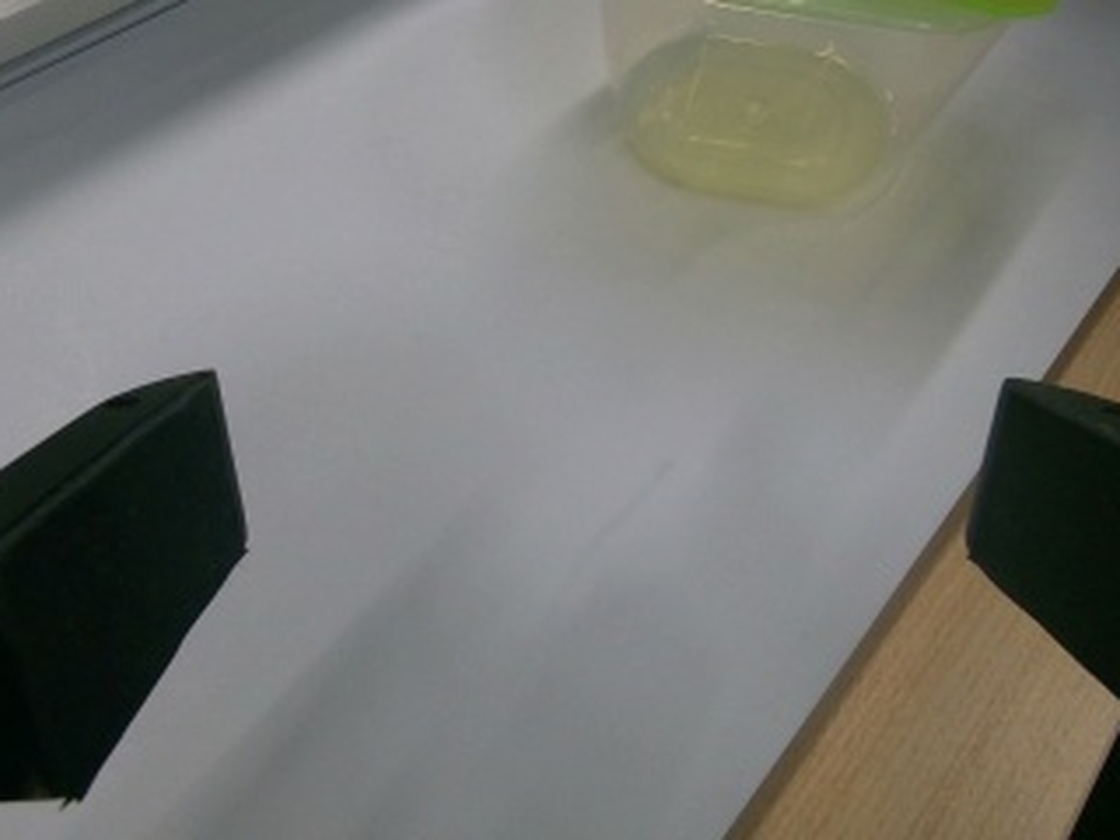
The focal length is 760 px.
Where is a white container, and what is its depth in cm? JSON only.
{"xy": [778, 92], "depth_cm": 20.5}
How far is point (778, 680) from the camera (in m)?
0.126
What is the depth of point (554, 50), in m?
0.212
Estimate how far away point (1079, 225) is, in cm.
18.5
